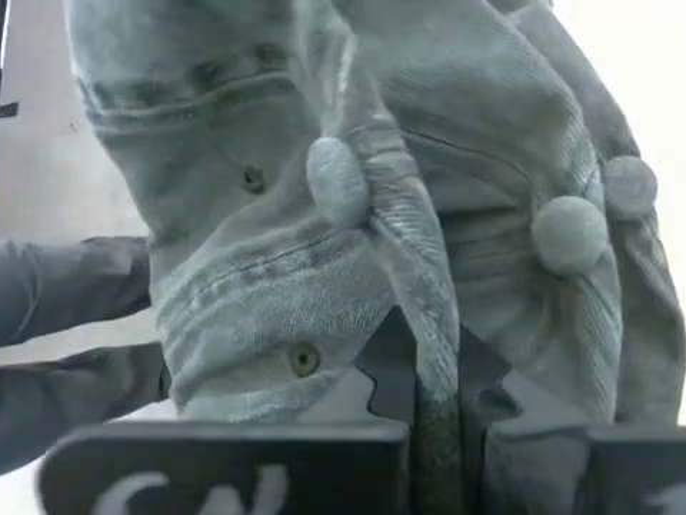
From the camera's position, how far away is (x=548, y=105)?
4.40 inches

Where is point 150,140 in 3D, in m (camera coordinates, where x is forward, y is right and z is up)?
(0.147, -0.059, 0.036)

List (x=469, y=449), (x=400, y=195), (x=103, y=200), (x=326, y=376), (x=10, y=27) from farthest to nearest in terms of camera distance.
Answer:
1. (x=10, y=27)
2. (x=103, y=200)
3. (x=326, y=376)
4. (x=400, y=195)
5. (x=469, y=449)

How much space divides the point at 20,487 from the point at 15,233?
41.63 inches

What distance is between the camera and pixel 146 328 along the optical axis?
1552mm

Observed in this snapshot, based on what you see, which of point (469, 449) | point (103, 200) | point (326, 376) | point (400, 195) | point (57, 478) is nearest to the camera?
point (57, 478)

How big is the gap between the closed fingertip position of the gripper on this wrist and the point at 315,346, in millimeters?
27

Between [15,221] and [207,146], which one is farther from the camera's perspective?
[15,221]

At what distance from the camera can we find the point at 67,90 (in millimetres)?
2115

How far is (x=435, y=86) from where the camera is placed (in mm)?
115

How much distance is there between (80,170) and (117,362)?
1.109m

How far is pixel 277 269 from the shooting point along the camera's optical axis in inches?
4.79

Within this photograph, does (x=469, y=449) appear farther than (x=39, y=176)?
No

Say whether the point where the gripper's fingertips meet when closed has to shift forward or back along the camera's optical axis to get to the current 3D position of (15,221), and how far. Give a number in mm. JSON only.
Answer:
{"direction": "forward", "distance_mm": 2006}

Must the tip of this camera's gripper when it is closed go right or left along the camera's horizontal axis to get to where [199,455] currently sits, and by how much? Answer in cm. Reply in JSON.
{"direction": "left", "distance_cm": 3.0}

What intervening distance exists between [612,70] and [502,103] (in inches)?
7.41

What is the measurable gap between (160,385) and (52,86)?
160.0 centimetres

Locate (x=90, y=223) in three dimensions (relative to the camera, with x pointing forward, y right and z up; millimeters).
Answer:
(1910, -993, 133)

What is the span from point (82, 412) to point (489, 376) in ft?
3.954

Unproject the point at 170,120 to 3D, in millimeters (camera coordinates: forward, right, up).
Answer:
(146, -52, 42)

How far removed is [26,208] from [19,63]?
0.745 meters

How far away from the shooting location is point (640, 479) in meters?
0.034

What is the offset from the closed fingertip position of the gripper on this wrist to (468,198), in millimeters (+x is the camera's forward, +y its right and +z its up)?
(10, 14, 34)

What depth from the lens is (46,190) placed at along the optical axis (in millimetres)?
2065

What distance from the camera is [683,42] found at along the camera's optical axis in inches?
9.32

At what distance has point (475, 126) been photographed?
0.116 m
